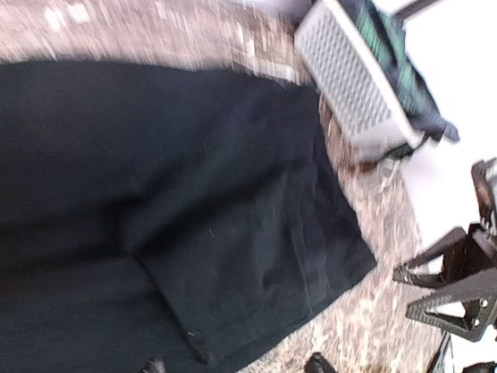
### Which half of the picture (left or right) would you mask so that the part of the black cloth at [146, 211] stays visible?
right

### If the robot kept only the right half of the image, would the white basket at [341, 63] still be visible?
yes

